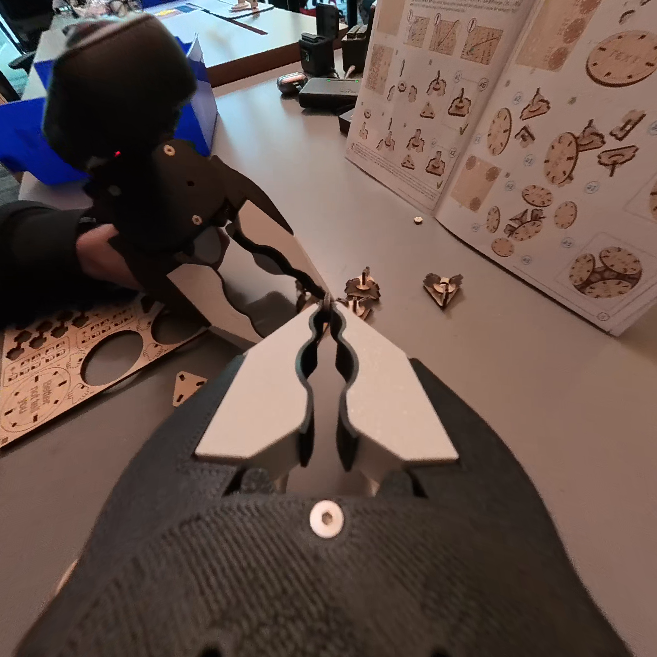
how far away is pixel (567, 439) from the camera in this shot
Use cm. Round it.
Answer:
Its depth is about 17 centimetres.
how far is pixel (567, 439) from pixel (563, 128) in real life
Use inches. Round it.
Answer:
I'd say 8 inches.
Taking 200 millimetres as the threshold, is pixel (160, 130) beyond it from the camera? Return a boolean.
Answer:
false
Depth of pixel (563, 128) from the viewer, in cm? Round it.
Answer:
The camera is 19 centimetres from pixel (563, 128).
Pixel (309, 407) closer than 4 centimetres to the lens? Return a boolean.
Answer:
false
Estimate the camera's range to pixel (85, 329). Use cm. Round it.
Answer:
I'd estimate 26 centimetres.
